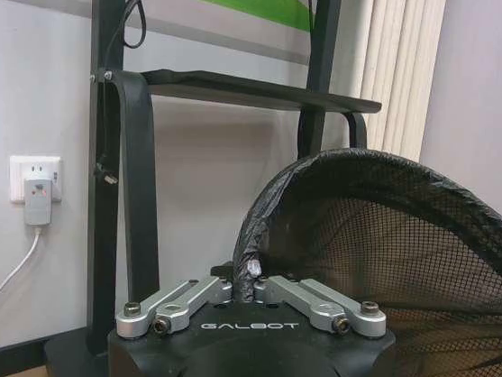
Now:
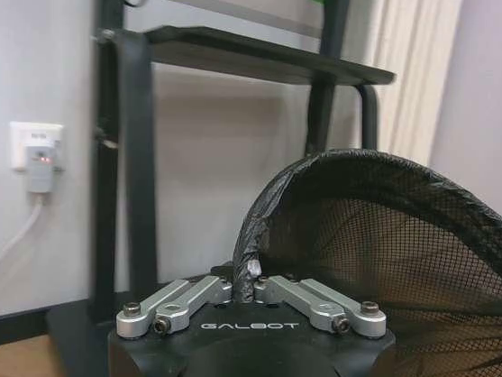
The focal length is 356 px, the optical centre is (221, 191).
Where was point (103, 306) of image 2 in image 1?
[102, 336]
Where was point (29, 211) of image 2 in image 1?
[27, 243]
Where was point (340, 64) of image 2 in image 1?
[329, 97]
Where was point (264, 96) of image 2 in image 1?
[256, 121]
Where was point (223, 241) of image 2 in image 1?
[218, 264]
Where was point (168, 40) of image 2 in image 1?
[167, 83]
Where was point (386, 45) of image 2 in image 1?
[371, 72]
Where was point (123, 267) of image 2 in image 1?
[120, 294]
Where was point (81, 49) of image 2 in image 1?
[79, 83]
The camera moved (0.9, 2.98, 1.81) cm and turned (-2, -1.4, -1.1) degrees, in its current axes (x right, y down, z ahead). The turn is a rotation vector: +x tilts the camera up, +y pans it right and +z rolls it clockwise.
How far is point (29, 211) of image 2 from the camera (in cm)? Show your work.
In image 1: (27, 243)
Lens distortion: small
With the camera's turn undone = (27, 243) rotated by (2, 1.4, 1.1) degrees = (38, 226)
Parallax in y = 226 - 211 = 15 px
Pixels from centre = 226 - 191 = 35 px
Depth = (focal length × move down - pixels from centre × move ahead) / parallax = (356 × 2.98 - 35 × 1.81) / 15 = (1060.88 - 63.35) / 15 = 997.53 / 15 = 66.5 cm
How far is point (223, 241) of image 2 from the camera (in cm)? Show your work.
In image 1: (218, 264)
Lens distortion: small
With the camera's turn undone = (218, 264) rotated by (2, 1.4, 1.1) degrees = (225, 251)
Parallax in y = 251 - 241 = 10 px
Pixels from centre = 251 - 191 = 60 px
Depth = (focal length × move down - pixels from centre × move ahead) / parallax = (356 × 2.98 - 60 × 1.81) / 10 = (1060.88 - 108.6) / 10 = 952.28 / 10 = 95.2 cm
